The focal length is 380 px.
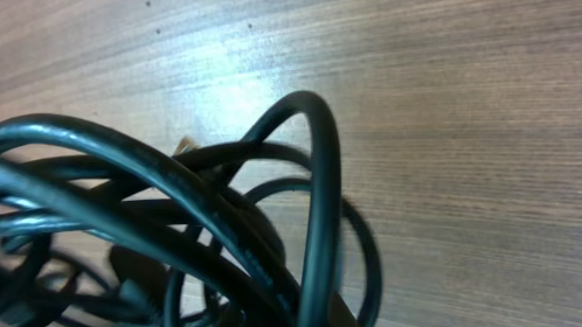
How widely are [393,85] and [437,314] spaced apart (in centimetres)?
16.1

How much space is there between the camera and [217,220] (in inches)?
3.25

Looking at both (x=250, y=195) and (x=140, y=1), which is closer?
(x=250, y=195)

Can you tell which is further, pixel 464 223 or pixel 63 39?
pixel 63 39

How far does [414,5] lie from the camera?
25.0 centimetres

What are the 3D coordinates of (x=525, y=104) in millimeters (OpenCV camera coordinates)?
(141, -35, 226)

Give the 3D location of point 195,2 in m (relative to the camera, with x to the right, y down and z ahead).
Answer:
(-0.083, -0.141, 0.332)

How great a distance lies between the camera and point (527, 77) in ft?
0.736

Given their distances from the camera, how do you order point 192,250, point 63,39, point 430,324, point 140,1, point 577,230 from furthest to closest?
point 63,39 > point 140,1 > point 430,324 > point 577,230 > point 192,250

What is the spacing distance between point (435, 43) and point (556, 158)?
101 millimetres

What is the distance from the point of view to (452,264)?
0.828 feet

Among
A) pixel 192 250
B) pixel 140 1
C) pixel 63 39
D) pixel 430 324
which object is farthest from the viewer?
pixel 63 39

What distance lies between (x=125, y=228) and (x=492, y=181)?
226 mm

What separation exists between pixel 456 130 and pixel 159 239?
21.5cm

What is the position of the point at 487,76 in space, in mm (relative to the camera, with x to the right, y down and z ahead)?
(122, -54, 234)

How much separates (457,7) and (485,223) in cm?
13.8

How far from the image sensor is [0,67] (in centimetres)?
48.2

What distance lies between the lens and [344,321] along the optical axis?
0.238 ft

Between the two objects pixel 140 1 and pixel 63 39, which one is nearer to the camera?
pixel 140 1

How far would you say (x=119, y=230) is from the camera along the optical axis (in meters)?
0.080

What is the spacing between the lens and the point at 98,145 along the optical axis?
0.085 meters

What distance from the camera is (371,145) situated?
0.889 ft
